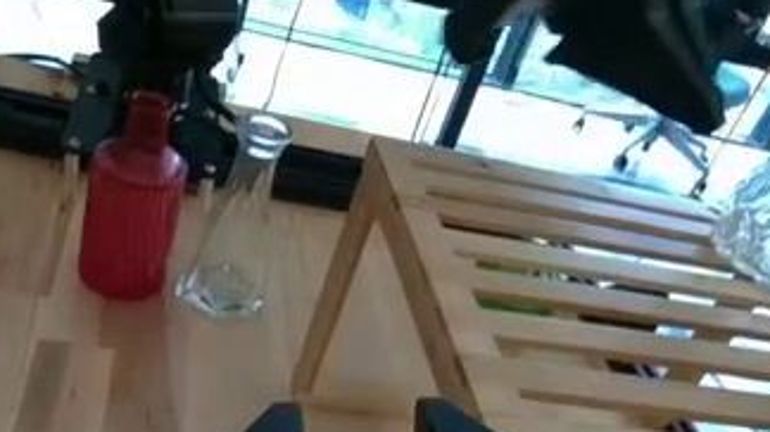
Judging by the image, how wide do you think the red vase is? 0.055 m or so.
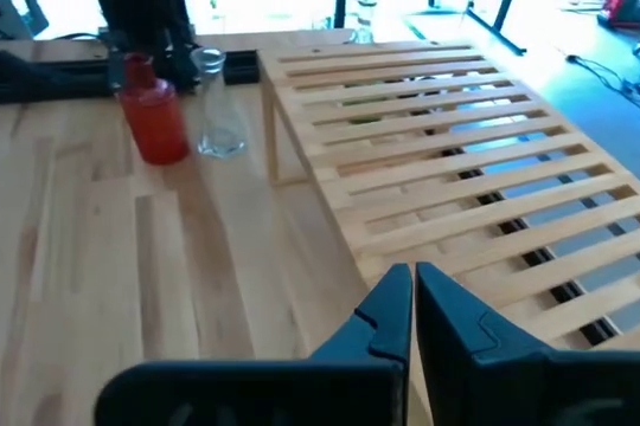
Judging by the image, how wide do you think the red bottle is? 0.060 m or so.
